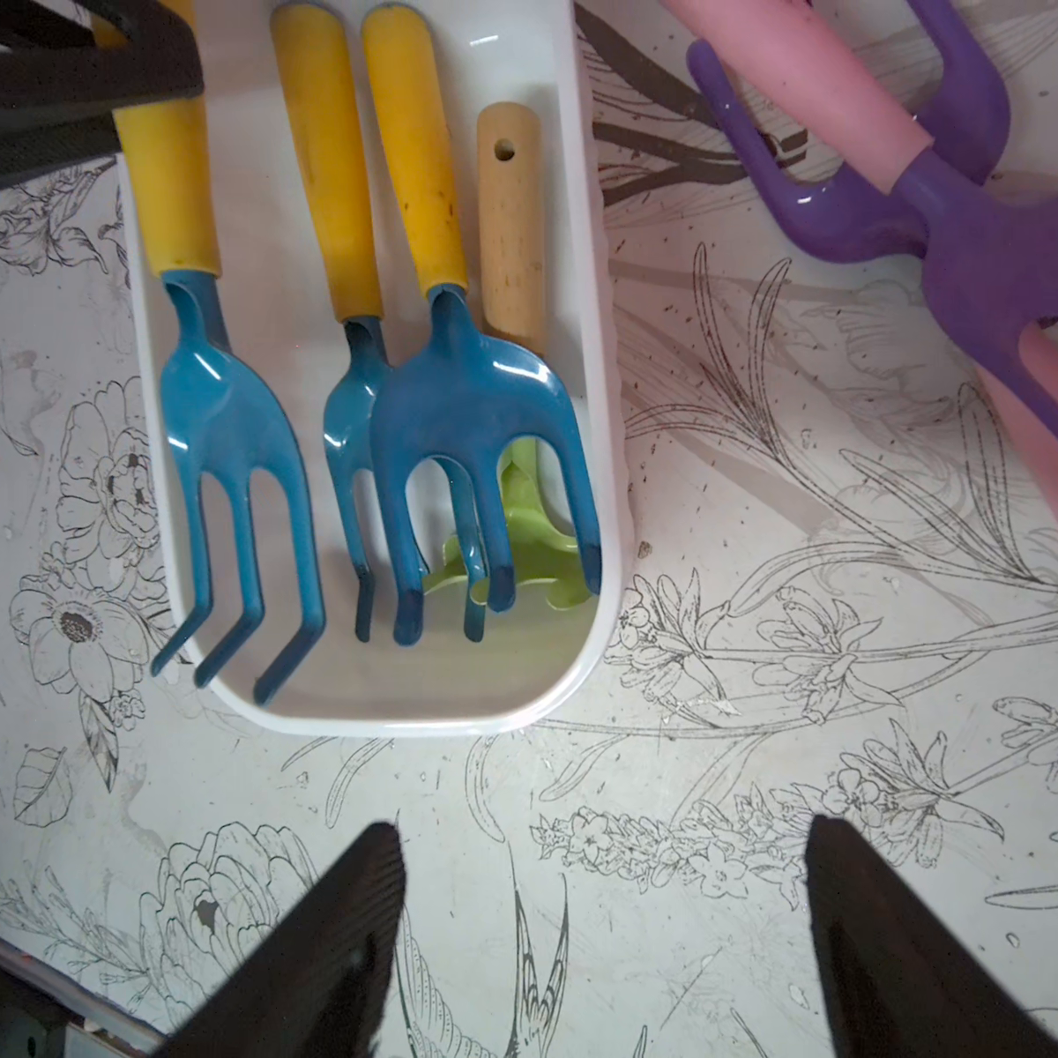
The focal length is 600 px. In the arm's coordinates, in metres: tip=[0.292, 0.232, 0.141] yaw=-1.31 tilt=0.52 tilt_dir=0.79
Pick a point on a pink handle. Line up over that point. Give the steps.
Pink handle: at (775, 41)
Spot straight below the gripper: (707, 658)
Error right in the image ≈ 0.023 m
Error up in the image ≈ 0.181 m
Image right, in the arm's axes = (cos(yaw), sin(yaw)) = (cos(-1.31), sin(-1.31)) = (0.258, -0.966)
Image up, in the arm's axes = (-sin(yaw), cos(yaw)) = (0.966, 0.258)
Move = error right × image right + error up × image up = 0.023 × (0.258, -0.966) + 0.181 × (0.966, 0.258) = (0.181, 0.024) m
Target = tip + move = (0.292, 0.232) + (0.181, 0.024) = (0.473, 0.256) m
Length of the move = √(0.181² + 0.024²) = 0.183 m
Already lined up (within 0.02 m)? 0.183 ≥ 0.02, so no
